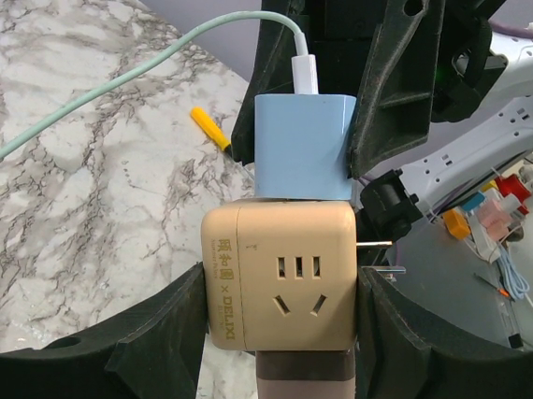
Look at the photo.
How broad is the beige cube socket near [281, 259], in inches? 2.2 in.
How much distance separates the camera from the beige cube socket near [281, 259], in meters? 0.133 m.
